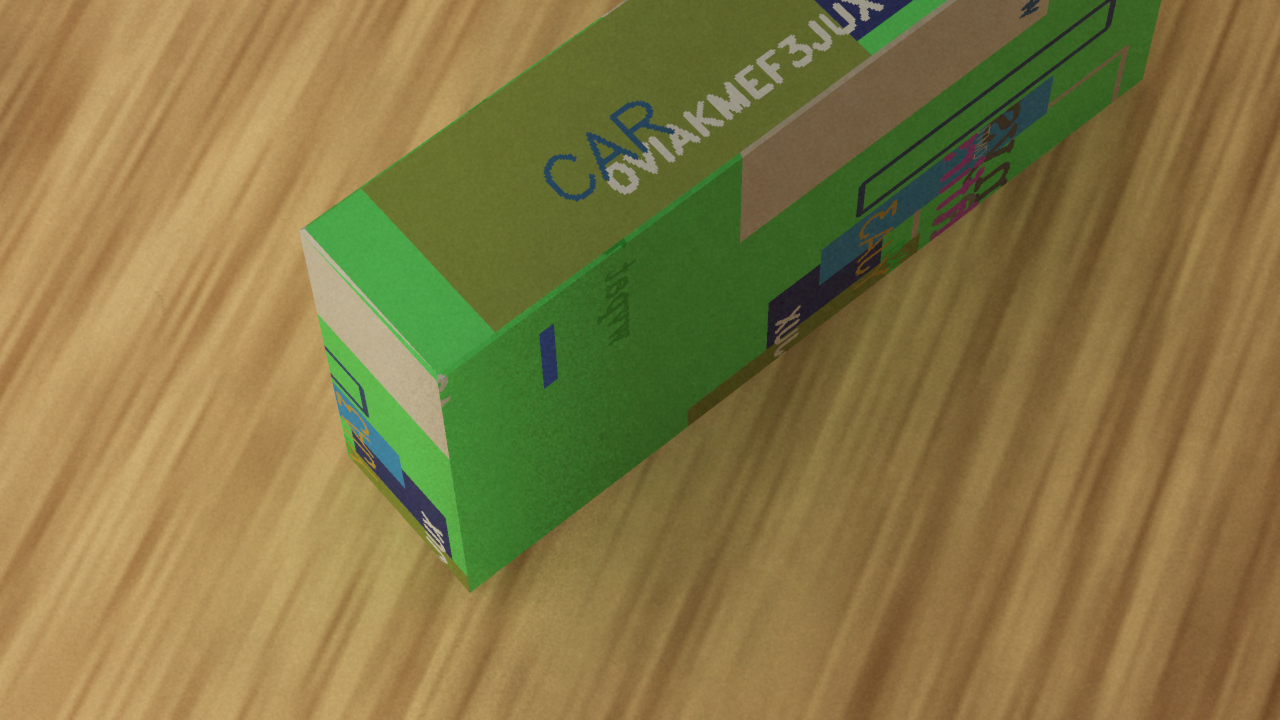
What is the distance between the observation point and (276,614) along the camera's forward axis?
25.29 inches

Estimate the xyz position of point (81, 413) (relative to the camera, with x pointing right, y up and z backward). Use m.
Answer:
(-0.118, -0.011, -0.664)

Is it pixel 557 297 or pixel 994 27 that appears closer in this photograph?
pixel 557 297

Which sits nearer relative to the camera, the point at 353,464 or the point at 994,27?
the point at 994,27

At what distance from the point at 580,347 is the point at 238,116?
14.2 centimetres

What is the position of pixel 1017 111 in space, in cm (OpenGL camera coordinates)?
(7.9, 5.2, -65.9)

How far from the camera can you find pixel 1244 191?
68.5 centimetres

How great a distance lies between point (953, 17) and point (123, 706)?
0.215 m

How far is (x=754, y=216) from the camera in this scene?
1.979 feet

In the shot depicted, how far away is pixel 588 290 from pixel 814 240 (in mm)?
74

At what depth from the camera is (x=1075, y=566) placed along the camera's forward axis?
64.5 centimetres

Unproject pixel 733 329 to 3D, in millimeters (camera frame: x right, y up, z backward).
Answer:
(19, 6, -638)

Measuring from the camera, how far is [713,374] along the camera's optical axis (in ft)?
2.127

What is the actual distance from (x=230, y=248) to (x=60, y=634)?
0.095 metres

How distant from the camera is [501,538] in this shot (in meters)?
0.633

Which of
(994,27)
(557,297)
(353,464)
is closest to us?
(557,297)

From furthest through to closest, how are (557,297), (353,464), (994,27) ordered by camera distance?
(353,464)
(994,27)
(557,297)

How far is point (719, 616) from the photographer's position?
2.103 feet

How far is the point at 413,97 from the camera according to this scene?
699mm

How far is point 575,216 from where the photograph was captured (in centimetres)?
57.3

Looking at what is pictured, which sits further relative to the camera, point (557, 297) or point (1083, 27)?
point (1083, 27)

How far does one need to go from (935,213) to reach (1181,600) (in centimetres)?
9.8

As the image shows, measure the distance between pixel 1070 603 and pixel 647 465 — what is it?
9.2 cm
